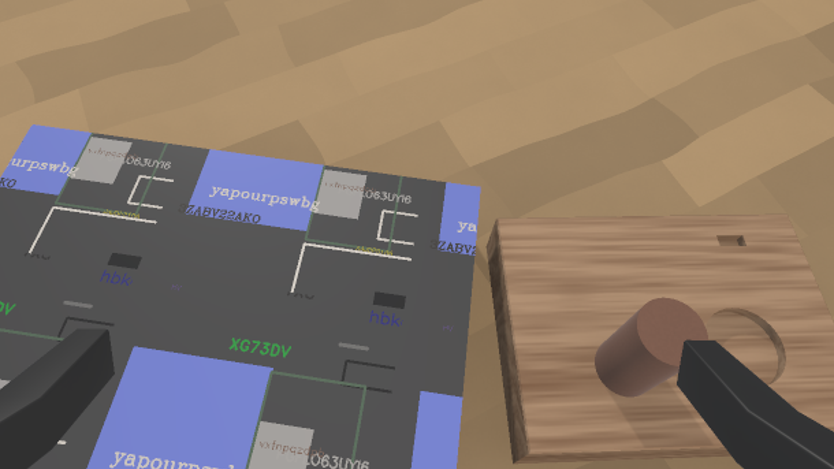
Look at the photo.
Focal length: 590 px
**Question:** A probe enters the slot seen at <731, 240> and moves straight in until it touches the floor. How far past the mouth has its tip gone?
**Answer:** ~0.4 centimetres

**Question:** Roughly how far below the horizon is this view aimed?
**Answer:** ~62°

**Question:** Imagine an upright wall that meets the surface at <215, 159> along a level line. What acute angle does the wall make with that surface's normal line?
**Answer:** ~0°

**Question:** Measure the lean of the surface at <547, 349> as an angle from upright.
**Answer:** ~90°

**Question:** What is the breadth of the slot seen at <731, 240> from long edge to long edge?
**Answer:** ~0.4 centimetres

